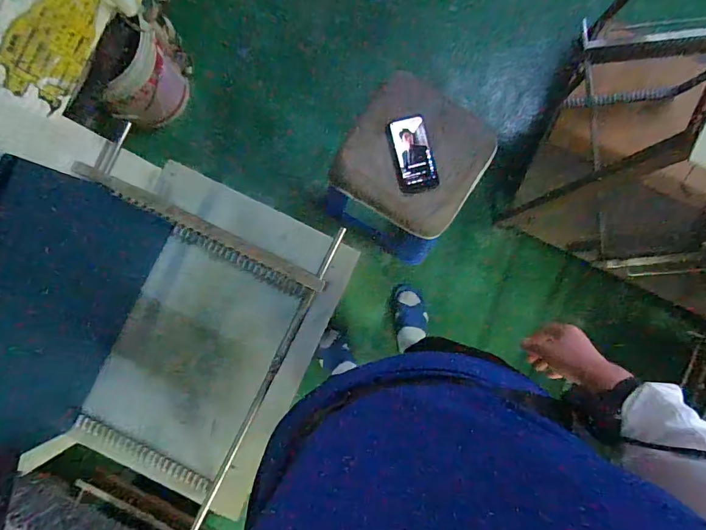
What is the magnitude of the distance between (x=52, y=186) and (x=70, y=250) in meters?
0.108

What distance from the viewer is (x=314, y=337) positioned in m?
0.880

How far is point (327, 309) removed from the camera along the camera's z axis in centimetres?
87.7

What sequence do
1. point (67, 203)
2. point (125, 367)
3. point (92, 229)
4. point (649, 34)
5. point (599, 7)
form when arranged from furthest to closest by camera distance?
point (599, 7) → point (649, 34) → point (125, 367) → point (92, 229) → point (67, 203)

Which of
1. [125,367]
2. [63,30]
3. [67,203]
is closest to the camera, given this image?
[63,30]

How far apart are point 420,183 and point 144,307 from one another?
0.652 metres

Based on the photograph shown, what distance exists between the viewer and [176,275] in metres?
0.874

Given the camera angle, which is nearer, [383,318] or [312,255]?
[312,255]

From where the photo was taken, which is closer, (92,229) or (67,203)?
(67,203)

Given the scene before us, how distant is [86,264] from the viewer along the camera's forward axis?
2.093ft

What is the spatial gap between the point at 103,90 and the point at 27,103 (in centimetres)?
56.3

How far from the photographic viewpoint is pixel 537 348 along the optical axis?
61.8 centimetres

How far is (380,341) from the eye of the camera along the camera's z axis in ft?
4.466

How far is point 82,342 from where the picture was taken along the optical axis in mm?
698

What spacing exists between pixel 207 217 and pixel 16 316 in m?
0.425

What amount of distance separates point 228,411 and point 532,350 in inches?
24.04

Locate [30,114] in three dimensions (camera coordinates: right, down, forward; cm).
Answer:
(-40.1, -18.8, 51.1)

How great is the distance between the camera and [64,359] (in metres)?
0.660

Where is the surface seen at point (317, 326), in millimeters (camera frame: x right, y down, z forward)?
(-76, 132, 878)

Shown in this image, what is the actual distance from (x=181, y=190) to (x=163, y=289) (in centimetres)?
21.3

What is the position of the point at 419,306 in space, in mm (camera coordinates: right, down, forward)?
(220, 136, 1359)

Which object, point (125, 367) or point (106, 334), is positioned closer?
point (106, 334)

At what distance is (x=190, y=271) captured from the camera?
0.875 m
